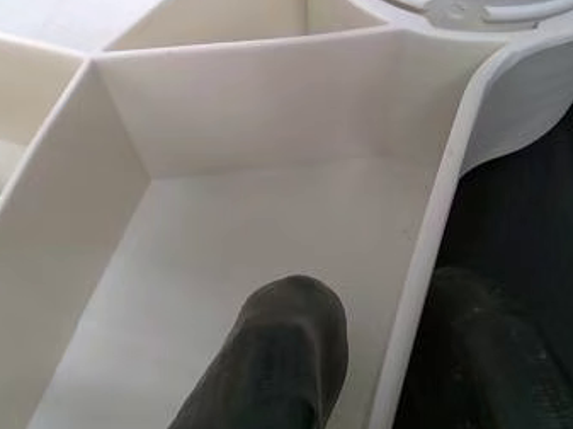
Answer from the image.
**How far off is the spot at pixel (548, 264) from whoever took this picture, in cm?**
Maybe 14.6 centimetres.

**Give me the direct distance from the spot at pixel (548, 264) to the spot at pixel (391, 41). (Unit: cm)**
Approximately 6.3 centimetres.

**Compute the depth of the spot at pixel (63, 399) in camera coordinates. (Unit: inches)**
The camera is 5.0 inches from the spot at pixel (63, 399).

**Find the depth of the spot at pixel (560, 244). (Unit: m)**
It's 0.148 metres away.

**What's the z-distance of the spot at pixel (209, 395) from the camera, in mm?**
About 68 millimetres.

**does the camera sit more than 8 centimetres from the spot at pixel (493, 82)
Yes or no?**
yes

